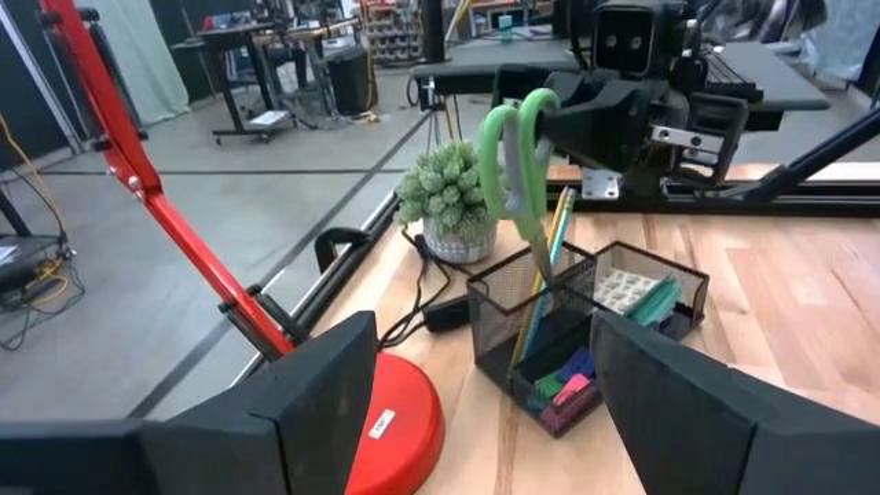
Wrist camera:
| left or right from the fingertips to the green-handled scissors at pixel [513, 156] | Right |
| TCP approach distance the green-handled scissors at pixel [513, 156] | 0.160 m |
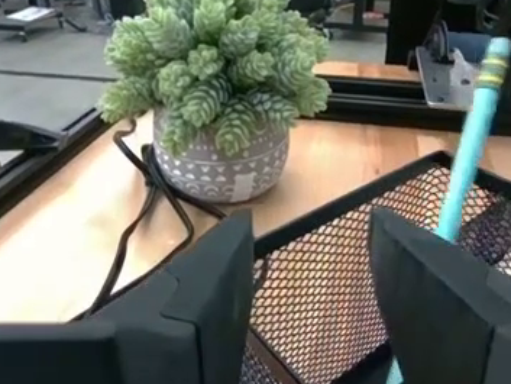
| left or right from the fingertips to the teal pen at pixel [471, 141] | Right |
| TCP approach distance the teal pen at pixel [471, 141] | 0.042 m |
